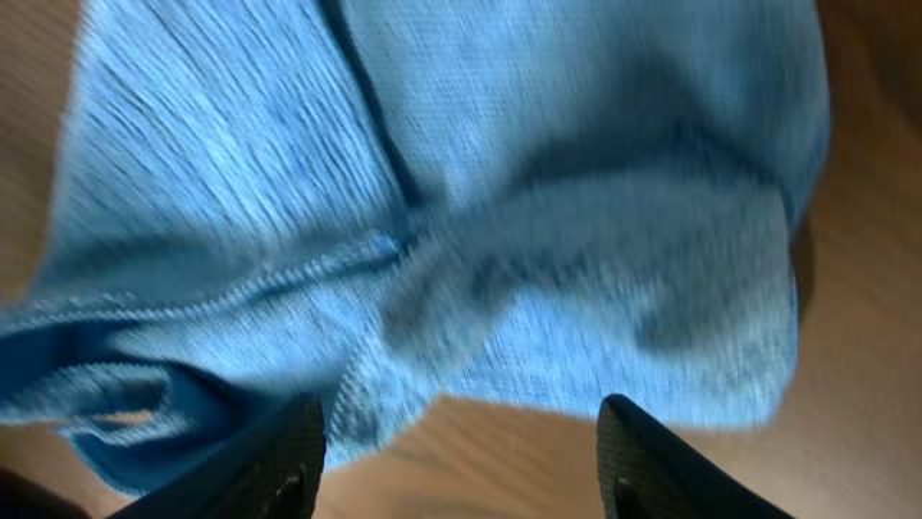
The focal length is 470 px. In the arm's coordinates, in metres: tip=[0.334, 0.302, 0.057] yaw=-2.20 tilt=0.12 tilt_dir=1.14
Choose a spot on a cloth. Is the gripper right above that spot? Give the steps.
Cloth: pixel (411, 201)
Going straight down, the gripper lands at: (472, 330)
Gap right in the picture ≈ -0.022 m
Gap up in the picture ≈ 0.026 m
Picture right, in the arm's axes = (cos(yaw), sin(yaw)) = (cos(-2.20), sin(-2.20)) = (-0.589, -0.808)
Picture up, in the arm's axes = (-sin(yaw), cos(yaw)) = (0.808, -0.589)
Move = gap right · picture right + gap up · picture up = -0.022 · (-0.589, -0.808) + 0.026 · (0.808, -0.589) = (0.034, 0.002) m
Target = tip + move = (0.334, 0.302) + (0.034, 0.002) = (0.368, 0.304) m
Length of the move = √(0.034² + 0.002²) = 0.034 m
Lined up (within 0.02 m)? 0.034 ≥ 0.02, so no
